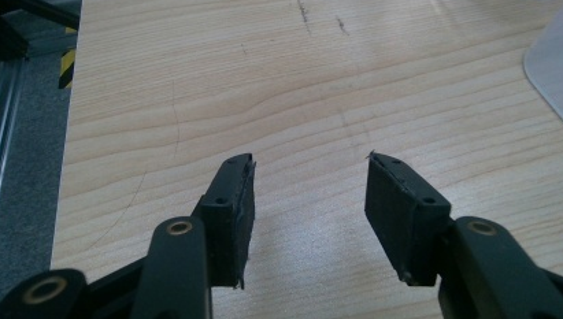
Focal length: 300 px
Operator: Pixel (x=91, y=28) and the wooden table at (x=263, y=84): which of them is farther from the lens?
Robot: pixel (x=91, y=28)
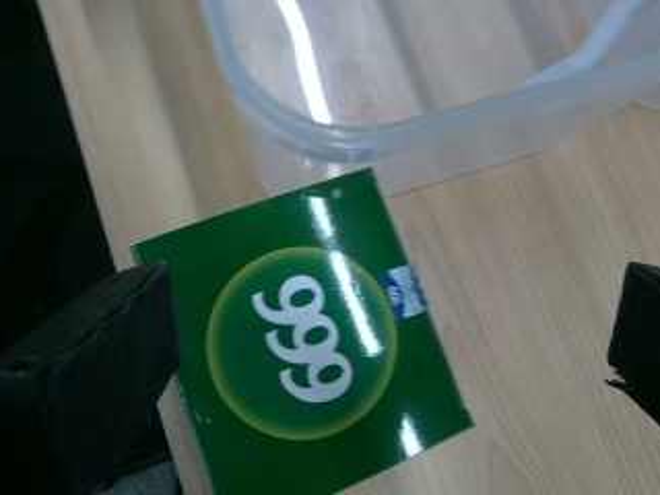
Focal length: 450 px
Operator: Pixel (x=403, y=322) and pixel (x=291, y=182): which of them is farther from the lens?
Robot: pixel (x=291, y=182)
